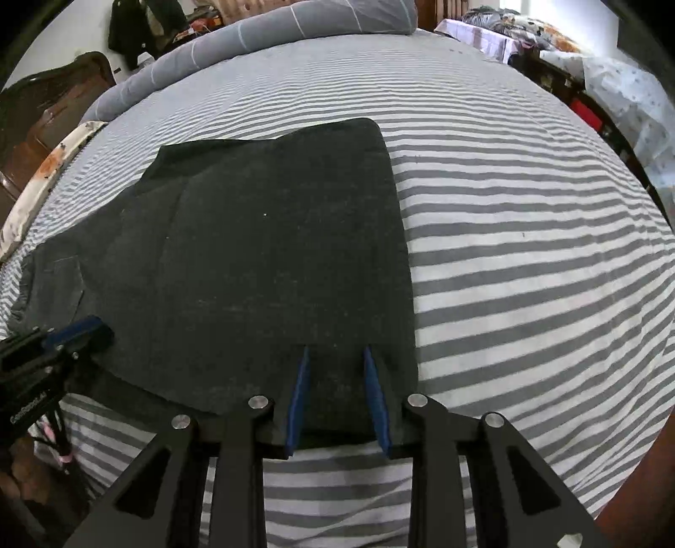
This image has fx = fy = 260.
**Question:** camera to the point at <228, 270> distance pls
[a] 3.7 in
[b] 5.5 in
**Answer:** [b]

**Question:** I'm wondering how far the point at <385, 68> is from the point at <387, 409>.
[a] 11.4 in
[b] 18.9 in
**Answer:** [b]

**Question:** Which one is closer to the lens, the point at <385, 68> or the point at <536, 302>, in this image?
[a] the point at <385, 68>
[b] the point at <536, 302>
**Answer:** [b]

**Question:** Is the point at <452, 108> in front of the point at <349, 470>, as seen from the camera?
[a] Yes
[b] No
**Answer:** [b]

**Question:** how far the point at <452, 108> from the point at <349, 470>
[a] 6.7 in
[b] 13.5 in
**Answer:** [b]

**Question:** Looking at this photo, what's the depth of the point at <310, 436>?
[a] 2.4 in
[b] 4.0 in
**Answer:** [b]

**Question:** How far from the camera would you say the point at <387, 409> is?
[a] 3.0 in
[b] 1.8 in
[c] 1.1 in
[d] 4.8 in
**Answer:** [a]

